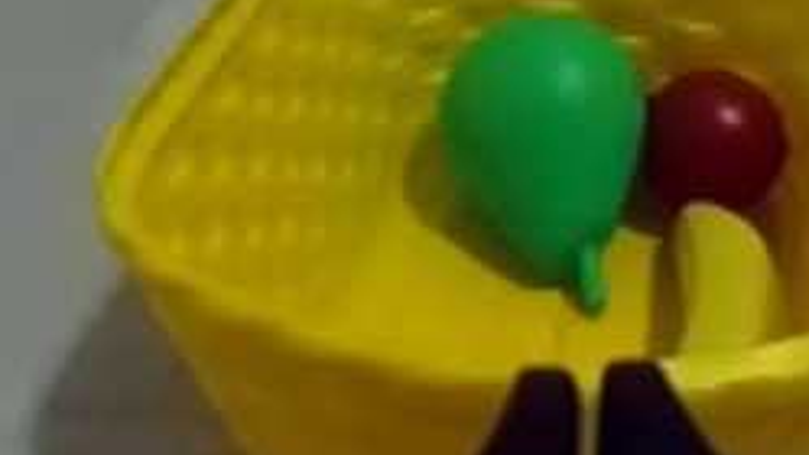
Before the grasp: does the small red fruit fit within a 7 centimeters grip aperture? Yes.
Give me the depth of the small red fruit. Approximately 38.4 centimeters.
